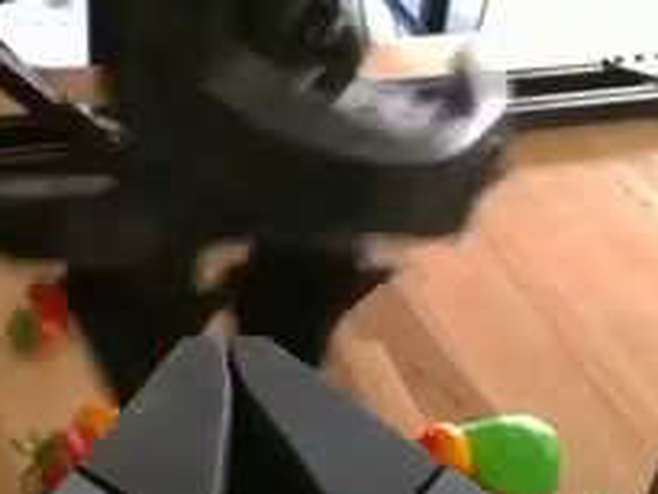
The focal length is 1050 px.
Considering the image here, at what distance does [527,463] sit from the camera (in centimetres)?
58.0

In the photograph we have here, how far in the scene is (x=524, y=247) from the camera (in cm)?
76.9

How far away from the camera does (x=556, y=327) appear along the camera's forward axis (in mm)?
698

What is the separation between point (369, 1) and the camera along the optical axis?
3246 mm

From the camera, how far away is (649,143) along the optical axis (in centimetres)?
90.5

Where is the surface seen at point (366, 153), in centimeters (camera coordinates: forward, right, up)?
(29.4, 0.9, 2.6)

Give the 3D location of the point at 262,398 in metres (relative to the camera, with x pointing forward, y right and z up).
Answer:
(0.089, -0.006, -0.013)

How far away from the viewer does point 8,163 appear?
767 millimetres

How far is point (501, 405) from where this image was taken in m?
0.635

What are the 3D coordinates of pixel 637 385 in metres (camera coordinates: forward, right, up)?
(0.661, 0.176, -0.081)

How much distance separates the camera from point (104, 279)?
0.996ft

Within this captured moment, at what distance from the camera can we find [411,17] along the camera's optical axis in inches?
124.29

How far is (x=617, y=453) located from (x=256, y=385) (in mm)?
555
